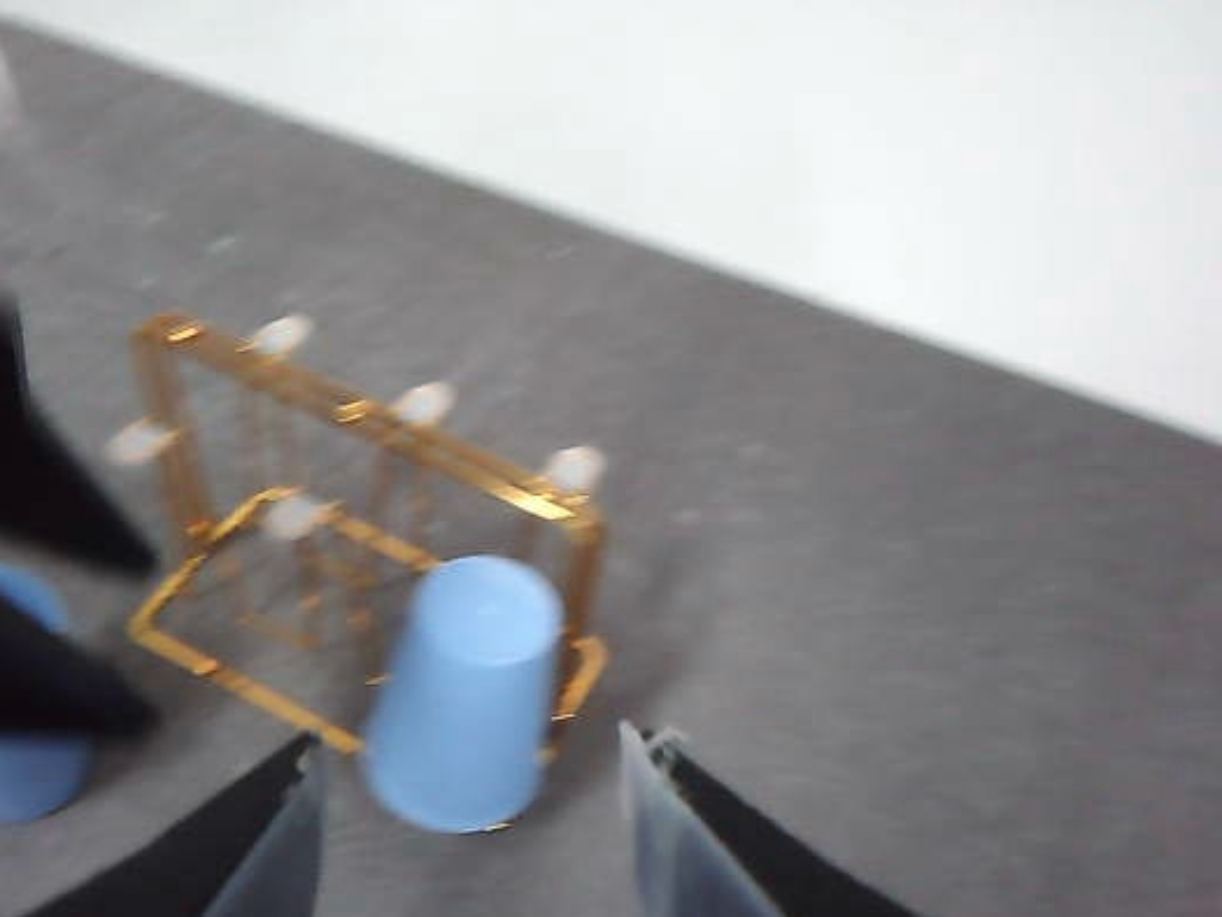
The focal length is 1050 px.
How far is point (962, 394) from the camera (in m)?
0.755
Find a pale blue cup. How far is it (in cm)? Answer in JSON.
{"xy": [459, 722], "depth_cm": 41.5}
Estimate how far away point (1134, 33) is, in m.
0.609
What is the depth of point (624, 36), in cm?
74.0
